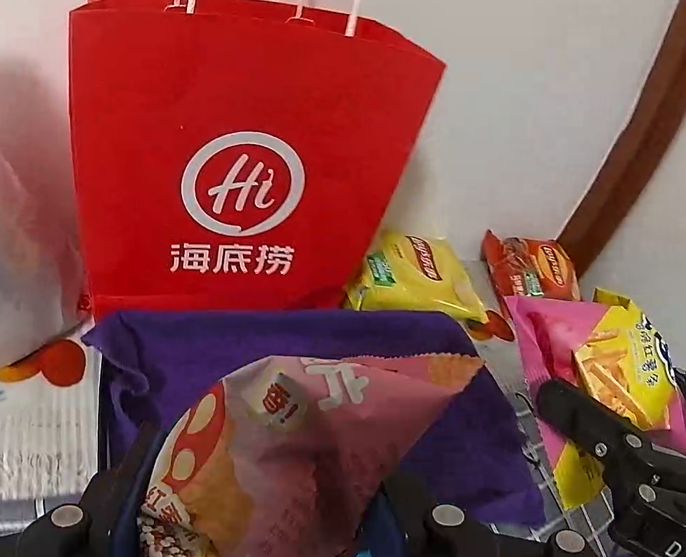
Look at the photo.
* **camera-to-point (322, 40) distance:** 226 millimeters
* **distant one of point (581, 61), point (155, 200):** point (581, 61)
* **distance from camera to point (136, 235):** 279 millimeters
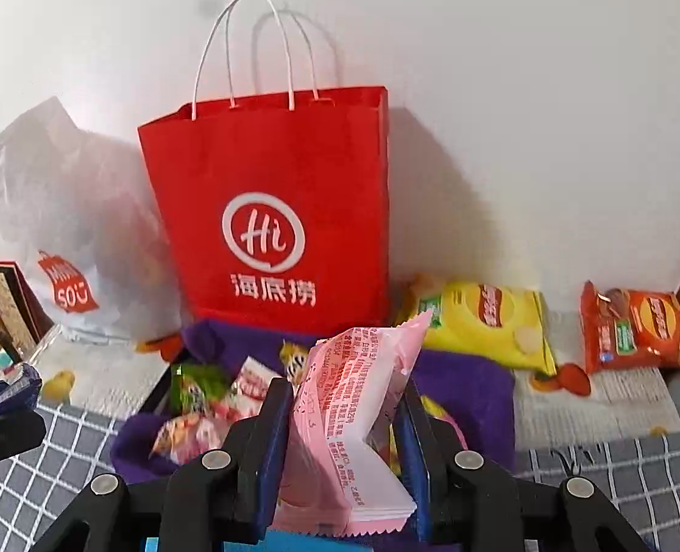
* **camera-to-point (617, 436) distance:** 288 millimeters
* **distant one of point (511, 429), point (103, 280):** point (103, 280)
* **distance from camera to point (451, 350):** 379 millimeters
